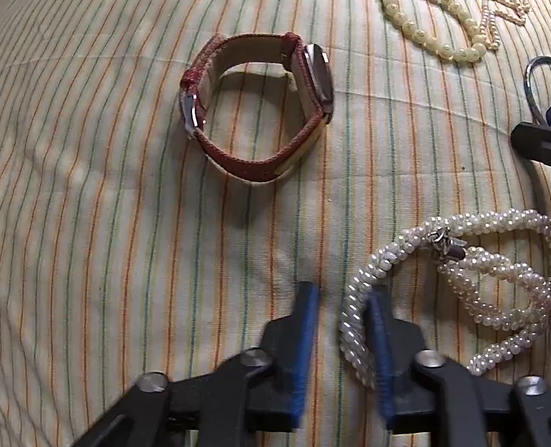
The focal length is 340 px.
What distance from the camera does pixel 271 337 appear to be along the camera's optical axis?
92 millimetres

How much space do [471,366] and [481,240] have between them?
5.2cm

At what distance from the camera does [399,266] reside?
119 mm

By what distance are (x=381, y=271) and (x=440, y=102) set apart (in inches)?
3.24

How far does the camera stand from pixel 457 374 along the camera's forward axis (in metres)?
0.066

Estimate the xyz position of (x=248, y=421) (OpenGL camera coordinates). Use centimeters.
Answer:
(-0.8, -4.2, -6.3)

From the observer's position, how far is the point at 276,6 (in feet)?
0.481

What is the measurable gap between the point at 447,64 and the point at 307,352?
145 mm

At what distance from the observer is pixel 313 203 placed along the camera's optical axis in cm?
12.4

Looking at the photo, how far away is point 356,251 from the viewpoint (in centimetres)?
12.0

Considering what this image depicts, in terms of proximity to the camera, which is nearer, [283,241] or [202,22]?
[283,241]

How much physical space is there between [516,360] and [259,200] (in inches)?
4.94

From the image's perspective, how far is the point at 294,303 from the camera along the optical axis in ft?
0.355

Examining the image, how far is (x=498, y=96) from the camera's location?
13.2cm

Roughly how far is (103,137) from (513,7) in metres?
0.259

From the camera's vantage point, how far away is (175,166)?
0.128 metres

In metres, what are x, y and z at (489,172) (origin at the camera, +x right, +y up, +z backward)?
(0.092, 0.022, -0.124)

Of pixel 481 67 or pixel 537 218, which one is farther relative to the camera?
pixel 481 67

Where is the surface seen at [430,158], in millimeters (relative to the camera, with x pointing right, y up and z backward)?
(63, 27, -126)

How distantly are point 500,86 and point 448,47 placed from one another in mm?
35
